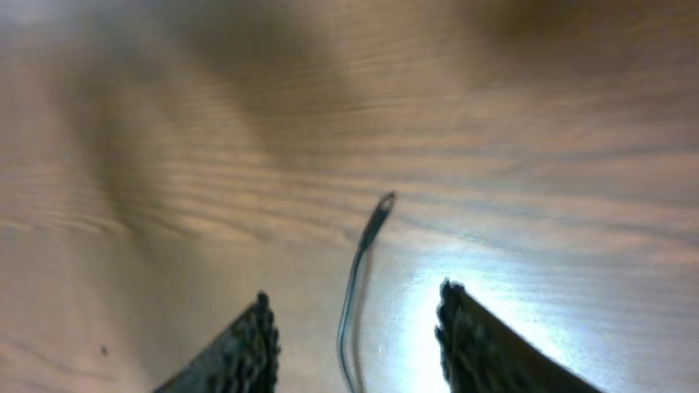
further back: the point at (x=298, y=233) or the point at (x=435, y=145): The point at (x=298, y=233).
the point at (x=615, y=346) depth value: 0.180 m.
point-to-point distance the point at (x=530, y=286)–the point at (x=613, y=167): 0.074 m.
camera range to the point at (x=604, y=207): 0.174 m.
the point at (x=615, y=346) to the point at (x=604, y=207) straight line: 0.072 m.
the point at (x=137, y=104) distance from viewpoint: 0.328 m.
the point at (x=530, y=286) distance from viewpoint: 0.195 m.
